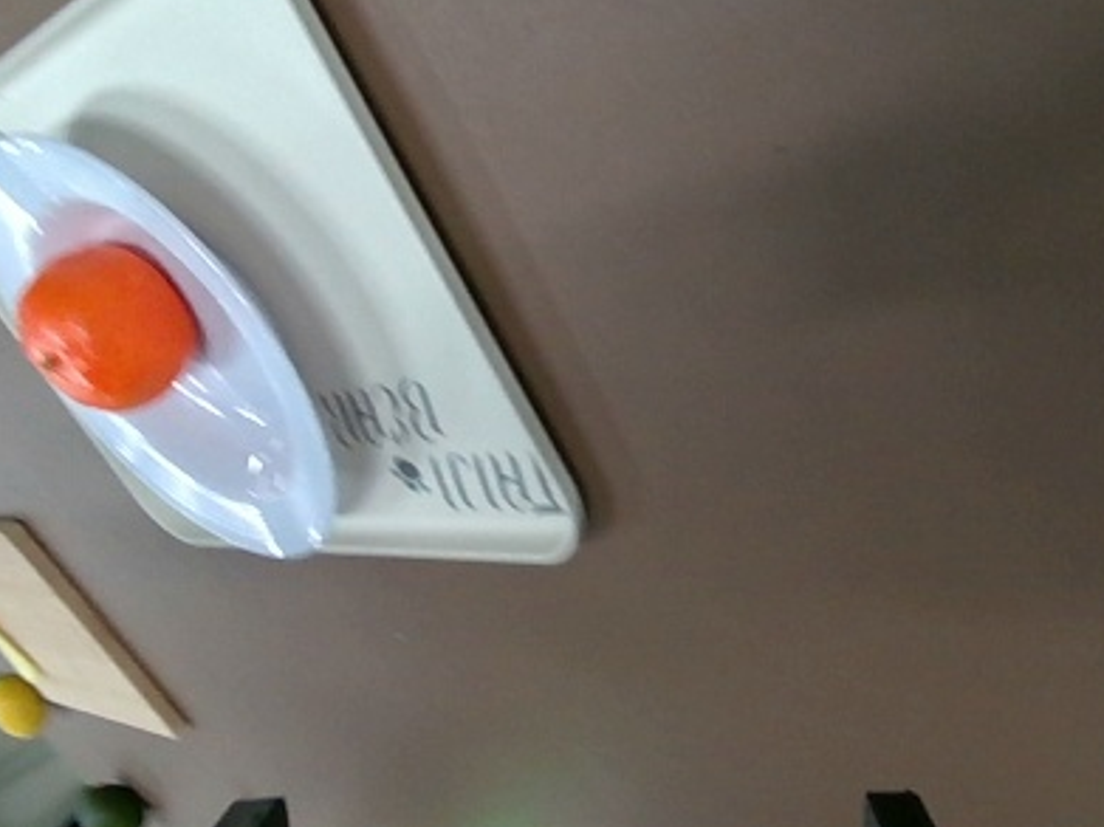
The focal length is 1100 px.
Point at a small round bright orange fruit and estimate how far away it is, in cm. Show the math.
Pixel: (111, 331)
Edges: (47, 266), (169, 387)
Size in pixels = √((169 − 47)² + (387 − 266)²) = 172 px
True size ≈ 7.3 cm
Depth = focal length × true size ÷ size in pixels = 1100 × 7.3 ÷ 172 = 46.7 cm
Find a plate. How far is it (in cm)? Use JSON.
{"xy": [230, 447], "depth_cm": 55.7}
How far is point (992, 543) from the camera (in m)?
0.33
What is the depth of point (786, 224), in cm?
30.3
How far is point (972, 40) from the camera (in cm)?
24.6
